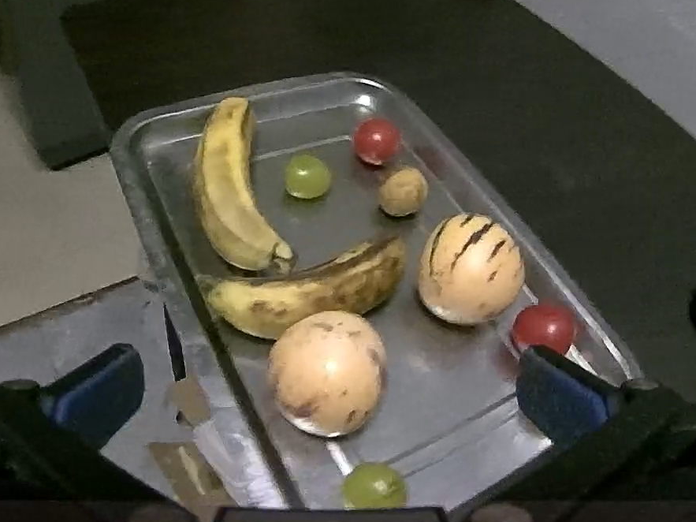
How wide is the tan fruit near 325,368, so I know how far to open the claw? [cm] Digits only.
=> 4.8
What's the range from the camera to the banana near 356,279? [cm] Digits only.
=> 27.6
What is the distance between the banana near 356,279 and the smooth green fruit near 374,485, measured point to point? [cm] Digits only.
=> 10.0
